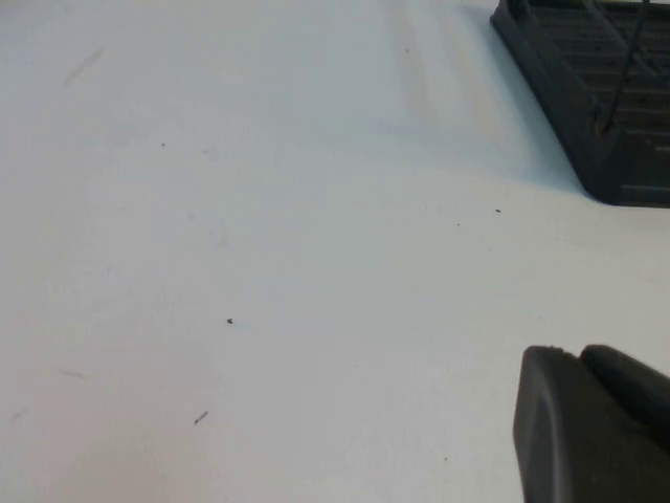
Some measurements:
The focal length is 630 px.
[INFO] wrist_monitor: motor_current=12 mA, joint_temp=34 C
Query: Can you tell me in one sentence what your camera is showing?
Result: I see a mostly bare, pale surface with a black, slatted, rack-like object at the top right and my dark gripper fingers at the bottom right.
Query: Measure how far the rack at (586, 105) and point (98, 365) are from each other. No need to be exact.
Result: 31 centimeters
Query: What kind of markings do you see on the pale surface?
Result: It has scattered small dark specks and some faint scuff marks.
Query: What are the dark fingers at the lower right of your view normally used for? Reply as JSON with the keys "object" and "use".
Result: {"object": "gripper fingers", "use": "grasping and holding objects"}
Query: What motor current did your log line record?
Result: The log recorded a motor current of 12 mA.
